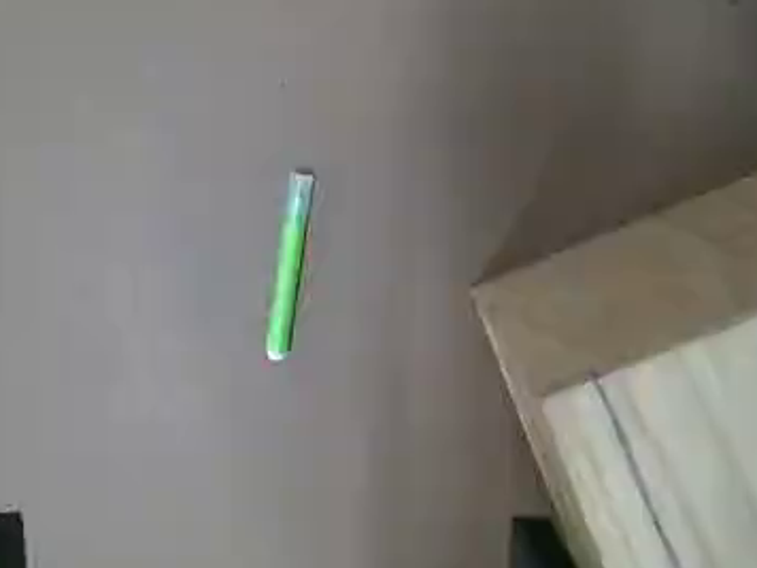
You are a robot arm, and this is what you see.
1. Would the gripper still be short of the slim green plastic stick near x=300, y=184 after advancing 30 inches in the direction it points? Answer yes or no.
No.
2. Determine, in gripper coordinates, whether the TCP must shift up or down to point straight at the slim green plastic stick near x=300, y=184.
Up.
